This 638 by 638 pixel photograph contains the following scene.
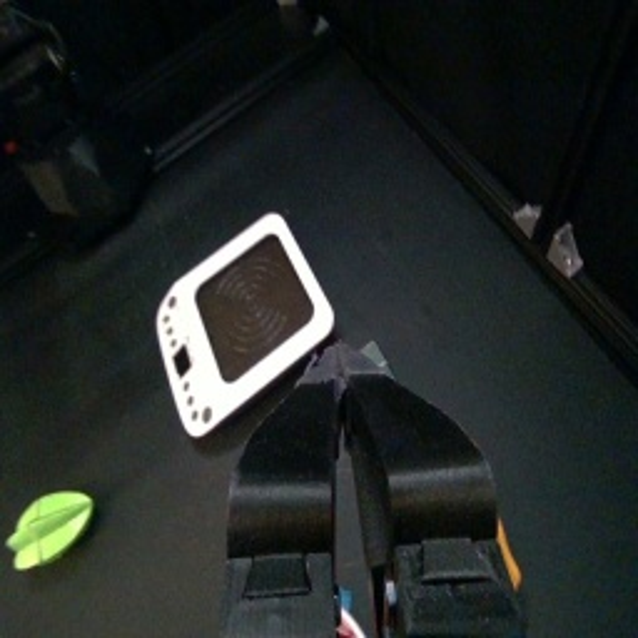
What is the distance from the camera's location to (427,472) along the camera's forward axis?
0.07 m

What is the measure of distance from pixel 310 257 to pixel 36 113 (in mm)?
388

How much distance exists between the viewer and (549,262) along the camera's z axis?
0.41 meters

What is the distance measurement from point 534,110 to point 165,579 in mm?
488

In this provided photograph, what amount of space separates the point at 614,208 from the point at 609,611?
247 mm

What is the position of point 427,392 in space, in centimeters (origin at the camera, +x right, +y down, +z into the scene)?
(10.7, 5.7, 39.5)

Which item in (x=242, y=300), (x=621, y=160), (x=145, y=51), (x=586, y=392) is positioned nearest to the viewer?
(x=621, y=160)

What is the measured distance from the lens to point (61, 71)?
51.2 centimetres

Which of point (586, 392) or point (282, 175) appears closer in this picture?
point (586, 392)

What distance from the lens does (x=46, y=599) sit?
0.39 m

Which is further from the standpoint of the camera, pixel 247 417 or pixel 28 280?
pixel 28 280

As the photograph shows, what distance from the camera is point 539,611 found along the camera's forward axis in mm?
307

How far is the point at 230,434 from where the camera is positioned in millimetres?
421

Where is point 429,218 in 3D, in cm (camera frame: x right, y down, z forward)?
(13.4, -9.1, 48.1)

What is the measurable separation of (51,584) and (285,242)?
0.36 meters

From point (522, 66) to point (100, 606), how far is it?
1.828 ft

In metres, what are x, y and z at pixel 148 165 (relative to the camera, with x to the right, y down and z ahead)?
(-0.272, -0.178, 0.612)

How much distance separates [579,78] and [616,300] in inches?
6.48

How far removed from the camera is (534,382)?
1.239ft

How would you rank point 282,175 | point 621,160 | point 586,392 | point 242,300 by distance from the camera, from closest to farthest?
1. point 621,160
2. point 586,392
3. point 242,300
4. point 282,175

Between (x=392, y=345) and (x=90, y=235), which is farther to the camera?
(x=90, y=235)

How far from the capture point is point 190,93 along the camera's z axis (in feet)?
2.22

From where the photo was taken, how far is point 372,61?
1.934ft
